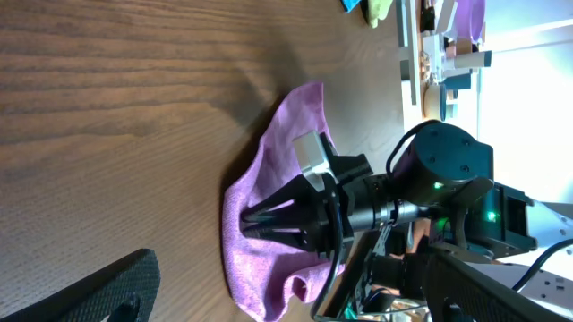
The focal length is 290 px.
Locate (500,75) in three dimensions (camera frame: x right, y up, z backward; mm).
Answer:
(2169, 883, -2958)

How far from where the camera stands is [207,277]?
279 millimetres

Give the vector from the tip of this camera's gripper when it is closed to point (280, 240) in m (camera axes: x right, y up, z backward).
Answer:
(-0.008, -0.047, -0.203)

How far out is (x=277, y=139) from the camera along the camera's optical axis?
367mm

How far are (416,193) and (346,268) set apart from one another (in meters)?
0.365

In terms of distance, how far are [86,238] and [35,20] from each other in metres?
0.135

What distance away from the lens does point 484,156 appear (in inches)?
9.08

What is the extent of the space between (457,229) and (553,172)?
3646 mm

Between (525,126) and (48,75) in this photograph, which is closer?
(48,75)

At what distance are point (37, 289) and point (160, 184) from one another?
0.097 m

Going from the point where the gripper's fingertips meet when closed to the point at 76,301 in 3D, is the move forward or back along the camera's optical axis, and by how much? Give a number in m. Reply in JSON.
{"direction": "back", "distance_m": 0.034}

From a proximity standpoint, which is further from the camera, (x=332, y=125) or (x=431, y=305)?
(x=332, y=125)

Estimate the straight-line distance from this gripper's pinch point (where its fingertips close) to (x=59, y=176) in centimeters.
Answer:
16.4

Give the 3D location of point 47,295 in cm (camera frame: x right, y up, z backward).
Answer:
(-14.6, -8.1, -17.3)

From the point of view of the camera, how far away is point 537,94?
9.281ft

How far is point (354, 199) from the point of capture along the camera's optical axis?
0.905 feet

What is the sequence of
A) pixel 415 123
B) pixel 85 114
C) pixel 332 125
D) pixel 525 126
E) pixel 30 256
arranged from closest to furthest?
pixel 30 256
pixel 85 114
pixel 332 125
pixel 415 123
pixel 525 126

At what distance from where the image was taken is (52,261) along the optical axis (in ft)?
0.574

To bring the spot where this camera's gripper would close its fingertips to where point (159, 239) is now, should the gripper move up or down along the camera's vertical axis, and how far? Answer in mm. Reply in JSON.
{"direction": "down", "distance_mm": 30}

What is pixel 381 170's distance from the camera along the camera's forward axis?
802mm

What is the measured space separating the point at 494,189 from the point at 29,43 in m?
0.389

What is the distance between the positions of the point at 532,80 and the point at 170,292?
145.44 inches

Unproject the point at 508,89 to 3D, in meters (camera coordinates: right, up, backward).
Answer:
(2.253, 0.733, -2.947)

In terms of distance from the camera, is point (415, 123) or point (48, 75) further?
point (415, 123)

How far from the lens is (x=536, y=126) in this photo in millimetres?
2897

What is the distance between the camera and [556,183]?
2.915 meters

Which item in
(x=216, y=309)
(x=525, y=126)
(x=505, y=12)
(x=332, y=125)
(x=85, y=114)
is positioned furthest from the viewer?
(x=525, y=126)
